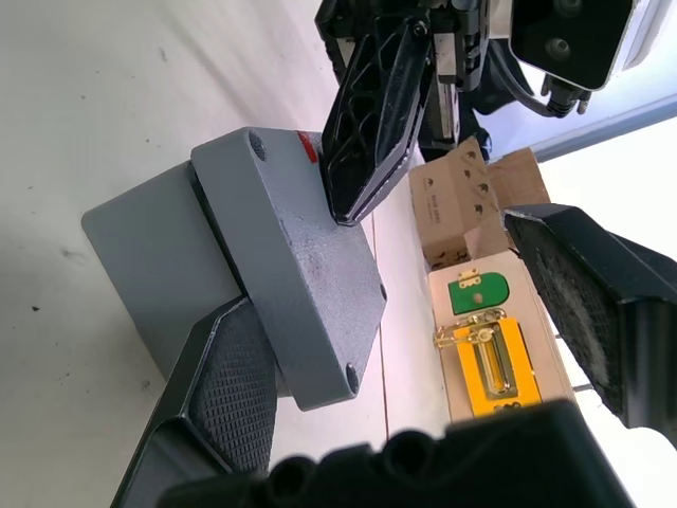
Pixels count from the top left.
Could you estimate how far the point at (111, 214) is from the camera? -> around 4.0 in
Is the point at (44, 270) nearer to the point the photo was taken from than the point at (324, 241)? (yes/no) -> yes
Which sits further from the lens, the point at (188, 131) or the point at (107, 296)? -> the point at (188, 131)
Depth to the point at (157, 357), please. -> around 4.4 in
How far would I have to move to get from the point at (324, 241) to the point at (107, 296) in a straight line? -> around 2.2 in
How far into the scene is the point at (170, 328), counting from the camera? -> around 4.2 in
